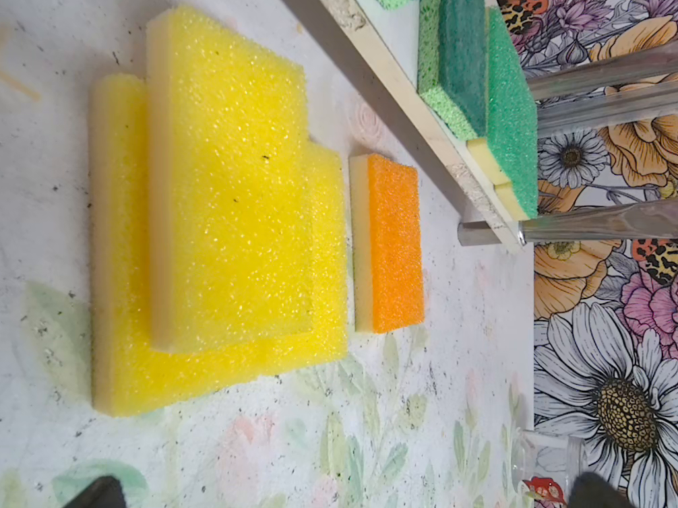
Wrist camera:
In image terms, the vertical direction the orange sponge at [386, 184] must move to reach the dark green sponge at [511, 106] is up.
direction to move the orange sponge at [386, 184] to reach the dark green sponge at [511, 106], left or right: right
